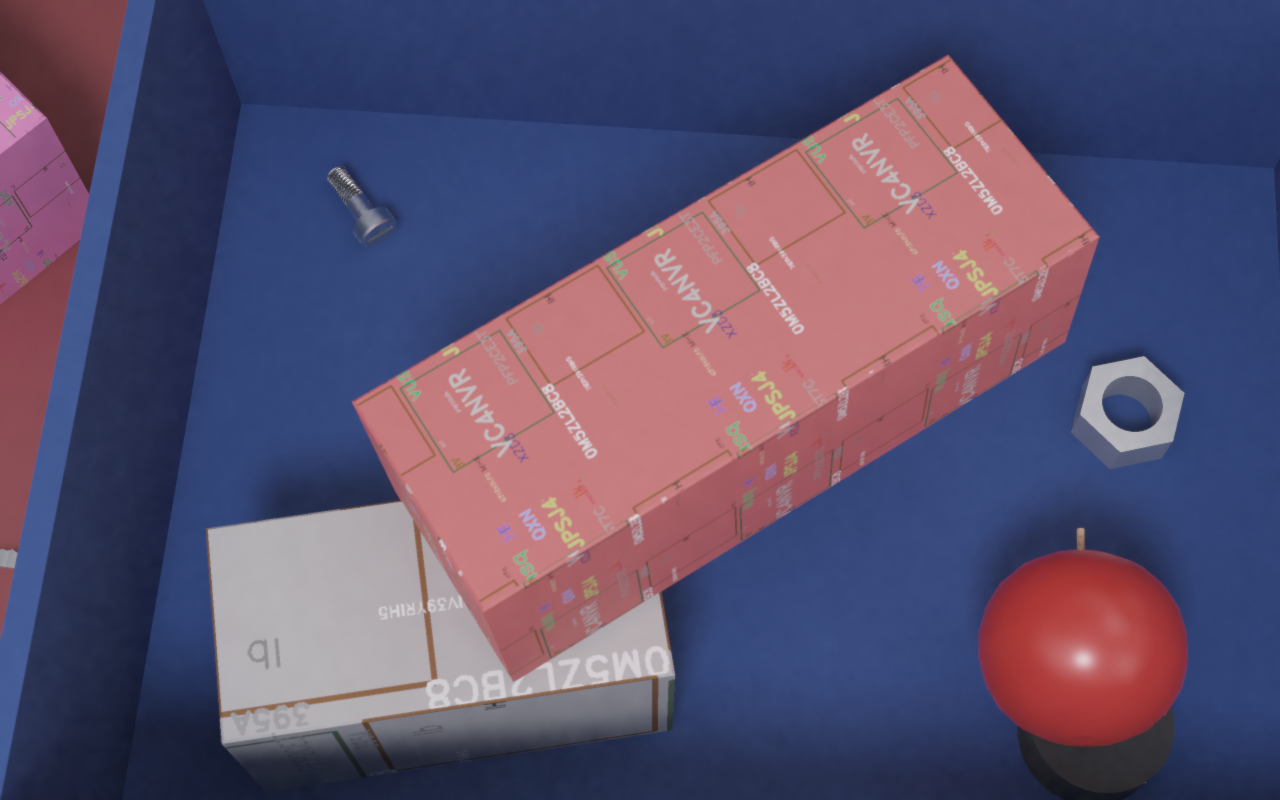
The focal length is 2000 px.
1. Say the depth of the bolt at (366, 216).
71.1cm
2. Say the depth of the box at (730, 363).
54.5cm
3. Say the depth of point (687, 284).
55.5cm
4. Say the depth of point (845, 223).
56.0cm
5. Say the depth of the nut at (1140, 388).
69.1cm
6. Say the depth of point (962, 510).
68.5cm
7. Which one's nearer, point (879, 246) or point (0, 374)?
point (879, 246)
